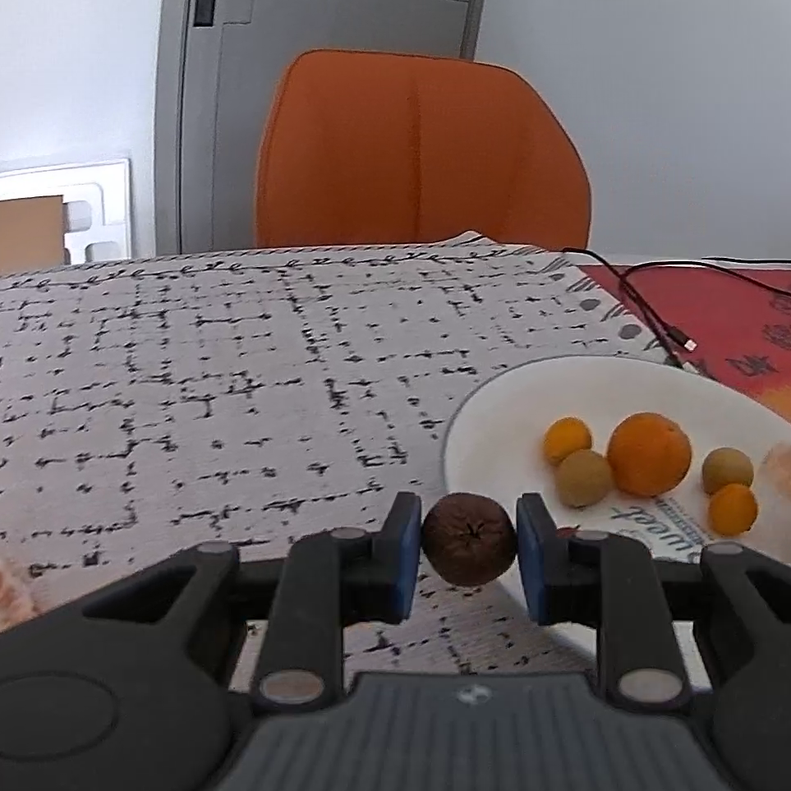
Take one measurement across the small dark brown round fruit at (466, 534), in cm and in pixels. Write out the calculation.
Physical size ~ 2.1 cm
Edge pixels: (449, 495), (488, 582)
Size in pixels = sqrt((488 - 449)**2 + (582 - 495)**2) = 95 px
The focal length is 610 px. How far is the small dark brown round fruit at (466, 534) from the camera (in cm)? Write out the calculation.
Distance = focal length * physical size / size in pixels = 610 * 2.1 / 95 = 13.5 cm
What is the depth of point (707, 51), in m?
0.912
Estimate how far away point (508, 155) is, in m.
0.812
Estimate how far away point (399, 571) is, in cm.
9.8
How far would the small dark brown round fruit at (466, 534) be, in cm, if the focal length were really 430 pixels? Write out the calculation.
Distance = focal length * physical size / size in pixels = 430 * 2.1 / 95 = 9.5 cm
